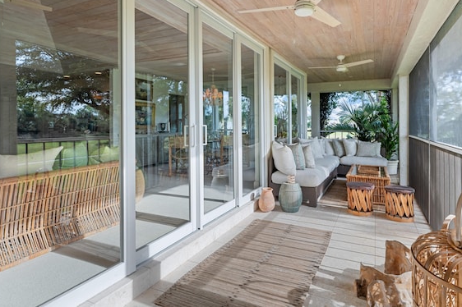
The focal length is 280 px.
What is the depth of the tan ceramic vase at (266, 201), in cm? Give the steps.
Edges: (266, 187), (266, 212)
Physical size ~ 36.9 cm
Size in the image = 212 - 187 = 25 px
Distance from the camera = focal length * physical size / size in the image = 280 * 36.9 / 25 = 413.3 cm
